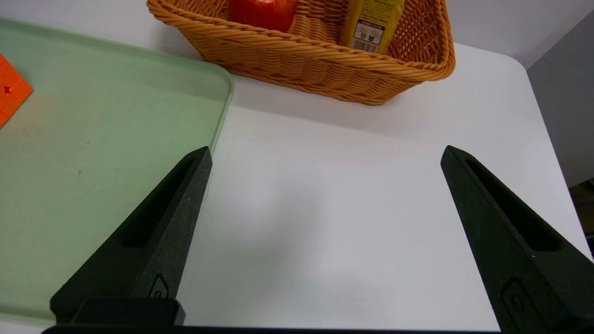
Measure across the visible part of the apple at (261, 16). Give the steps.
Actual size ~ 7.0 cm
Endpoints: (229, 16), (293, 16)
Size in pixels = 293 - 229 = 64 px
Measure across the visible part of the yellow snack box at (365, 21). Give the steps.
Actual size ~ 5.8 cm
Endpoints: (345, 17), (395, 27)
Size in pixels = sqrt((395 - 345)**2 + (27 - 17)**2) = 51 px
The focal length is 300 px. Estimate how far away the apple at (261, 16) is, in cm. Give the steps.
Depth = focal length * actual size / size in pixels = 300 * 7.0 / 64 = 32.8 cm
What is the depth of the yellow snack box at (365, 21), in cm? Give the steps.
Depth = focal length * actual size / size in pixels = 300 * 5.8 / 51 = 34.1 cm
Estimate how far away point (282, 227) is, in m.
0.271
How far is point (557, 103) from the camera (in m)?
0.608
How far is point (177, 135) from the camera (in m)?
0.297
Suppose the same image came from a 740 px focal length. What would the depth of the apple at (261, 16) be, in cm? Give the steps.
Depth = focal length * actual size / size in pixels = 740 * 7.0 / 64 = 80.9 cm
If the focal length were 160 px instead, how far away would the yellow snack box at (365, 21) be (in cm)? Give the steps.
Depth = focal length * actual size / size in pixels = 160 * 5.8 / 51 = 18.2 cm
